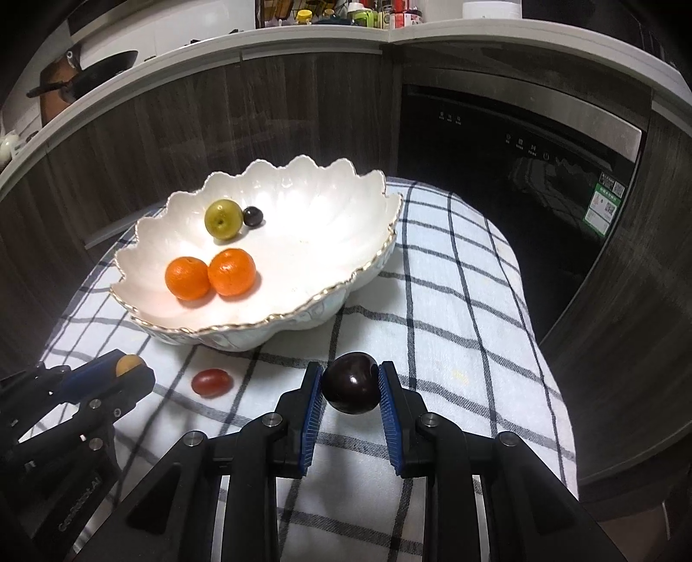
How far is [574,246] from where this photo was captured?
11.81 inches

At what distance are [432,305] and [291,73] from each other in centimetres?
63.4

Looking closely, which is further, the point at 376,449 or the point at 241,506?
the point at 376,449

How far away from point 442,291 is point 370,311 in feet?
0.229

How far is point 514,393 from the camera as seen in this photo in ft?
0.507

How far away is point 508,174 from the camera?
38.3 centimetres

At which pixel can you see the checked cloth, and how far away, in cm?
(454, 302), 22.2 cm

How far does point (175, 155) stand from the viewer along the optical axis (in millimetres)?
487

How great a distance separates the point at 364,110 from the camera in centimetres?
59.7

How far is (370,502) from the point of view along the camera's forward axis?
0.118 meters

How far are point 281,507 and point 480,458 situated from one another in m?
0.121

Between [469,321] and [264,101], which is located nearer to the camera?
[469,321]

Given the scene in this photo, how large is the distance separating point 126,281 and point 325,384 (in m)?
0.207

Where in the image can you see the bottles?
(368,15)

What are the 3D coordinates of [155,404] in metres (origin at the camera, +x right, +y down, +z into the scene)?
(-0.153, 0.084, 0.156)

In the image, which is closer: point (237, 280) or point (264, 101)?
point (237, 280)

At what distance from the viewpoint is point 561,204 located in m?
0.300

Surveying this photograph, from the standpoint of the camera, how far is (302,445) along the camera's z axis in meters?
0.067

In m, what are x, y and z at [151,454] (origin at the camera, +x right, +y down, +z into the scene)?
(-0.144, 0.113, 0.127)
